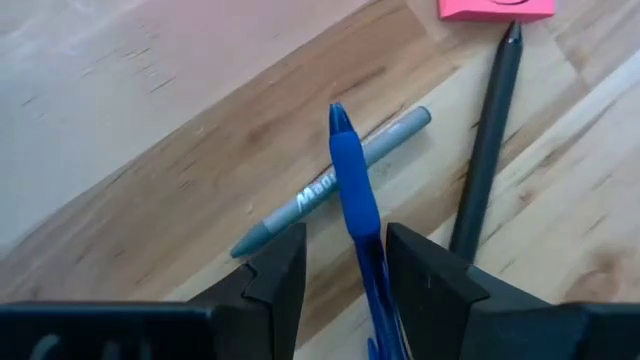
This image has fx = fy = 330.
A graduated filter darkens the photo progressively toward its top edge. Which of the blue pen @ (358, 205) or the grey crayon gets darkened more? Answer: the grey crayon
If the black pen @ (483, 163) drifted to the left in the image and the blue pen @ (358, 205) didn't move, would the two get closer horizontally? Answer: yes
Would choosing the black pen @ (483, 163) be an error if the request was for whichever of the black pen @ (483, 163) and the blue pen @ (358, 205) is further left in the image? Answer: yes
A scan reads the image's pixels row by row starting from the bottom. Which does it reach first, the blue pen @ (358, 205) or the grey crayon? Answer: the blue pen
